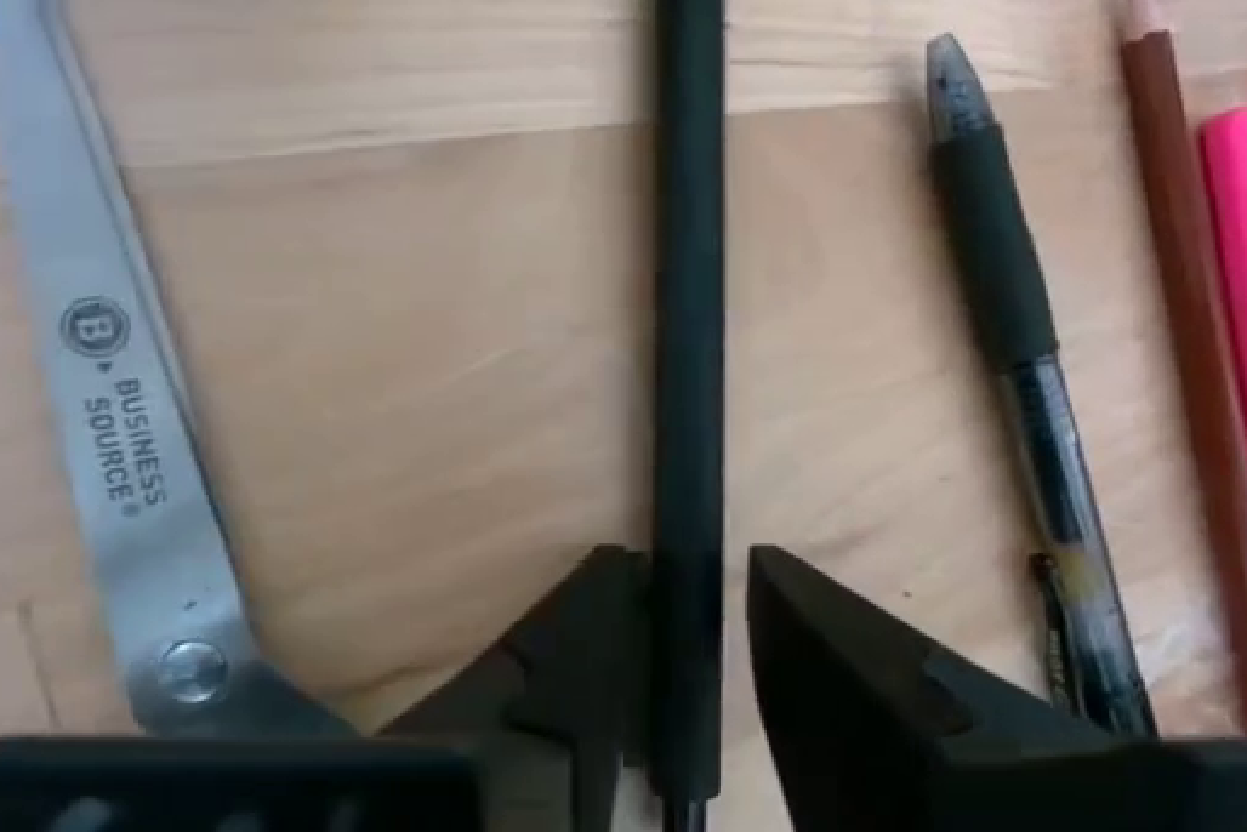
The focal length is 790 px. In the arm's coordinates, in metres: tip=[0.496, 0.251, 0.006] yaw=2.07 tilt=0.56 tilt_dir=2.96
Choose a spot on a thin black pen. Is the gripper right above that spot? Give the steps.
Thin black pen: at (687, 365)
Spot straight below the gripper: (683, 572)
Gap right in the picture: about -0.009 m
Gap up in the picture: about 0.025 m
Picture right, in the arm's axes = (cos(yaw), sin(yaw)) = (cos(2.07), sin(2.07)) = (-0.479, 0.878)
Picture up, in the arm's axes = (-sin(yaw), cos(yaw)) = (-0.878, -0.479)
Move = gap right * picture right + gap up * picture up = -0.009 * (-0.479, 0.878) + 0.025 * (-0.878, -0.479) = (-0.018, -0.020) m
Target = tip + move = (0.496, 0.251) + (-0.018, -0.020) = (0.478, 0.231) m
Length of the move = sqrt((-0.018)^2 + (-0.020)^2) = 0.027 m
Lined up (within 0.02 m)? 0.027 >= 0.02, so no
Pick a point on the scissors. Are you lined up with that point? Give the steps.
Scissors: at (105, 437)
Spot straight below the gripper: (683, 572)
Gap right in the picture: about -0.067 m
Gap up in the picture: about 0.016 m
Picture right, in the arm's axes = (cos(yaw), sin(yaw)) = (cos(2.07), sin(2.07)) = (-0.479, 0.878)
Picture up, in the arm's axes = (-sin(yaw), cos(yaw)) = (-0.878, -0.479)
Move = gap right * picture right + gap up * picture up = -0.067 * (-0.479, 0.878) + 0.016 * (-0.878, -0.479) = (0.018, -0.066) m
Target = tip + move = (0.496, 0.251) + (0.018, -0.066) = (0.514, 0.185) m
Length of the move = sqrt(0.018^2 + (-0.066)^2) = 0.068 m
Lined up (within 0.02 m)? 0.068 >= 0.02, so no
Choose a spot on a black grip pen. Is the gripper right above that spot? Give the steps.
Black grip pen: at (1022, 365)
Spot straight below the gripper: (683, 572)
Gap right in the picture: about 0.045 m
Gap up in the picture: about 0.029 m
Picture right, in the arm's axes = (cos(yaw), sin(yaw)) = (cos(2.07), sin(2.07)) = (-0.479, 0.878)
Picture up, in the arm's axes = (-sin(yaw), cos(yaw)) = (-0.878, -0.479)
Move = gap right * picture right + gap up * picture up = 0.045 * (-0.479, 0.878) + 0.029 * (-0.878, -0.479) = (-0.047, 0.026) m
Target = tip + move = (0.496, 0.251) + (-0.047, 0.026) = (0.449, 0.277) m
Length of the move = sqrt((-0.047)^2 + 0.026^2) = 0.054 m
Lined up (within 0.02 m)? 0.054 >= 0.02, so no
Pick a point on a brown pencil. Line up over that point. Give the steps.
Brown pencil: at (1182, 316)
Spot straight below the gripper: (683, 572)
Gap right in the picture: about 0.082 m
Gap up in the picture: about 0.040 m
Picture right, in the arm's axes = (cos(yaw), sin(yaw)) = (cos(2.07), sin(2.07)) = (-0.479, 0.878)
Picture up, in the arm's axes = (-sin(yaw), cos(yaw)) = (-0.878, -0.479)
Move = gap right * picture right + gap up * picture up = 0.082 * (-0.479, 0.878) + 0.040 * (-0.878, -0.479) = (-0.074, 0.053) m
Target = tip + move = (0.496, 0.251) + (-0.074, 0.053) = (0.422, 0.304) m
Length of the move = sqrt((-0.074)^2 + 0.053^2) = 0.091 m
Lined up before moving (within 0.02 m)? 0.091 >= 0.02, so no
